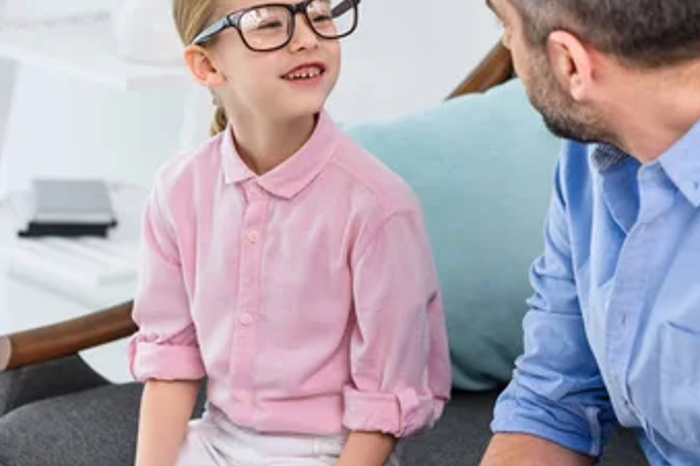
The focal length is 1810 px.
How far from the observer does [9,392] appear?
2.25 metres

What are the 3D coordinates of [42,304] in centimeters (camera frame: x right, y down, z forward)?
(-63, 15, 377)

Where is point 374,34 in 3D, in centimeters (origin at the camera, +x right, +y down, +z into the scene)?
(4, -33, 302)

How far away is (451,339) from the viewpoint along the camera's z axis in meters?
2.25

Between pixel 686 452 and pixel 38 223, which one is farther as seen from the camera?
pixel 38 223

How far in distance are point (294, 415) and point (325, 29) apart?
0.42 meters

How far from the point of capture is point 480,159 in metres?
2.30

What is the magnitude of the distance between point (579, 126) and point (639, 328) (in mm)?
182

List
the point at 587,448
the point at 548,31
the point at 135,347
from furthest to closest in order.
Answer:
the point at 135,347, the point at 587,448, the point at 548,31

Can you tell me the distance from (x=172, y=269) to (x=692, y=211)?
0.73m

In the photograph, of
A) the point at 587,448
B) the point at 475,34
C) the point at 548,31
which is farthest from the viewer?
the point at 475,34

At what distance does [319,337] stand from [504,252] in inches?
14.6

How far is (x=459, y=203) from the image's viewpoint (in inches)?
89.2

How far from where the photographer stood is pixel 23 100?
3.92 m

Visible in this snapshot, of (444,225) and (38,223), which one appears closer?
(444,225)

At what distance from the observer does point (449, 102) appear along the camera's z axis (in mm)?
2416

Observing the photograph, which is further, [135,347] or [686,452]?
[135,347]

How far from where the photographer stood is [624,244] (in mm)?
1538

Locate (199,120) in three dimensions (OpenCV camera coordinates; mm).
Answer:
(-251, -187, 3023)

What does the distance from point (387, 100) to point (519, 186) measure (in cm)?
79

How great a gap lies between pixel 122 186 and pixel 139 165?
169 mm

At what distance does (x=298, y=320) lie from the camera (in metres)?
1.96

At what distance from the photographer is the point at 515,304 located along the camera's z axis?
2.24 meters
